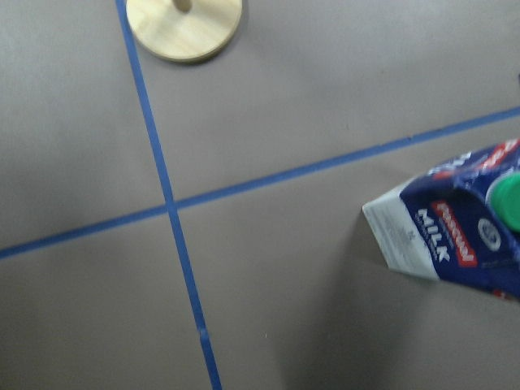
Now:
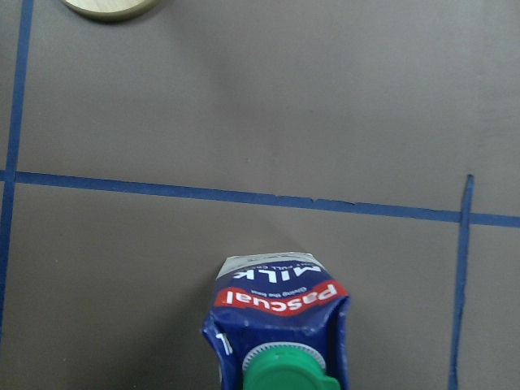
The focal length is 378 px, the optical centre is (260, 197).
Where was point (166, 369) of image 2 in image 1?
[349, 309]
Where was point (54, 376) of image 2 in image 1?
[263, 349]
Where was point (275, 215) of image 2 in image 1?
[386, 160]
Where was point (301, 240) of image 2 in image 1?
[414, 171]
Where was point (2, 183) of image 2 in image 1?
[167, 213]
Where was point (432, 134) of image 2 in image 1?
[479, 55]
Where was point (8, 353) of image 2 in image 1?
[220, 344]
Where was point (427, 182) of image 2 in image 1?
[491, 92]
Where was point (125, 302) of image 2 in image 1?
[297, 270]
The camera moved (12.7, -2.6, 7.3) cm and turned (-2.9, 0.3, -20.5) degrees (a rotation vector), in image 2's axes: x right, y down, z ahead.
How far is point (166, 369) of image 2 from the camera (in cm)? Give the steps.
Match in image 1: (349, 309)
Lens distortion: small
Without the rotation = (349, 309) rotated by (2.9, -0.3, 20.5) degrees = (305, 312)
Shift in x = 305 - 166 = 139 px
Pixels from centre = 305 - 260 = 45 px
Depth = (focal length · move right - pixels from centre · move ahead) / shift = (378 · 12.7 - 45 · 7.3) / 139 = (4800.6 - 328.5) / 139 = 4472.1 / 139 = 32.2 cm
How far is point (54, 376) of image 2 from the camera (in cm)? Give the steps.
Match in image 1: (263, 349)
Lens distortion: small
Without the rotation = (263, 349) rotated by (2.9, -0.3, 20.5) degrees = (212, 319)
Shift in x = 212 - 54 = 158 px
Pixels from centre = 212 - 260 = -48 px
Depth = (focal length · move right - pixels from centre · move ahead) / shift = (378 · 12.7 - (-48) · 7.3) / 158 = (4800.6 - (-350.4)) / 158 = 5151 / 158 = 32.6 cm
